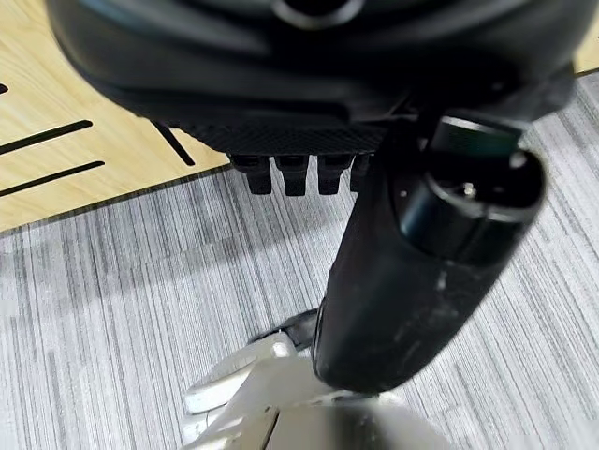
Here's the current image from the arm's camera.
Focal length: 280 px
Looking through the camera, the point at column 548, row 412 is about 53.9 centimeters away.
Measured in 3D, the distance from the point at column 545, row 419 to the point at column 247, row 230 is 69.9 centimeters.
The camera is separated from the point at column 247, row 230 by 63.1 centimeters.
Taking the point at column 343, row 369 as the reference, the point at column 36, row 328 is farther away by 50.2 centimeters.
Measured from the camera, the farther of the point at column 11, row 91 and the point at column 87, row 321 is the point at column 87, row 321.
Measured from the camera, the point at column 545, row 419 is 53.6 centimeters away.
